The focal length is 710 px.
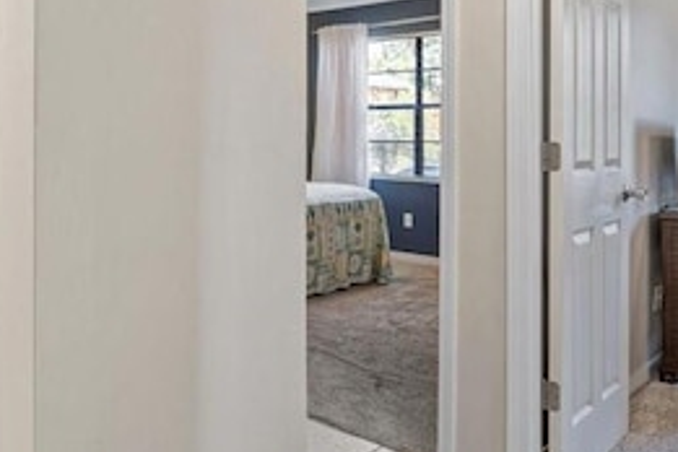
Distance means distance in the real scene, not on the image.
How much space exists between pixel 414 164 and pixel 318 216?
2.33 meters

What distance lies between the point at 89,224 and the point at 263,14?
2.12 ft

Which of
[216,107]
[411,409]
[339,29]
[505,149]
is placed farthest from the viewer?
[339,29]

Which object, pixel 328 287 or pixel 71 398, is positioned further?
pixel 328 287

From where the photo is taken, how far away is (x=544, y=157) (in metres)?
2.48

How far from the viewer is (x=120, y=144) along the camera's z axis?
1209 mm

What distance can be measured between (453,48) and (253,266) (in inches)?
51.2

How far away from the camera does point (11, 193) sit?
1104mm

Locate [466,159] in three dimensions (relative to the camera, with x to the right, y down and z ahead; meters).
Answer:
(0.39, -0.23, 2.55)

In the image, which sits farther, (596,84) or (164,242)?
(596,84)

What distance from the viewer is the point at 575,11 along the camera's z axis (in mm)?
2525

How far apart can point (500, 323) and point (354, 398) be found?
1107 millimetres

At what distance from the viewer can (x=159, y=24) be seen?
49.8 inches

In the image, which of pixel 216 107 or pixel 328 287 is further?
pixel 328 287

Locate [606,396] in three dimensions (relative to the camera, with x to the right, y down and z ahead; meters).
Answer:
(0.89, 0.58, 3.01)

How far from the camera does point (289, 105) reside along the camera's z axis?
1.64 meters

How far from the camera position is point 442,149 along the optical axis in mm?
2581

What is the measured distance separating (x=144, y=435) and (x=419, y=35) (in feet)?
20.0

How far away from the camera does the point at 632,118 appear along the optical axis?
329cm

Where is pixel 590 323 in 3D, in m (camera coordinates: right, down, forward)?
(0.80, 0.30, 2.82)

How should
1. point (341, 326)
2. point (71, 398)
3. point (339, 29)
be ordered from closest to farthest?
1. point (71, 398)
2. point (341, 326)
3. point (339, 29)

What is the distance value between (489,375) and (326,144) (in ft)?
16.4

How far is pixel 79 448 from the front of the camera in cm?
120
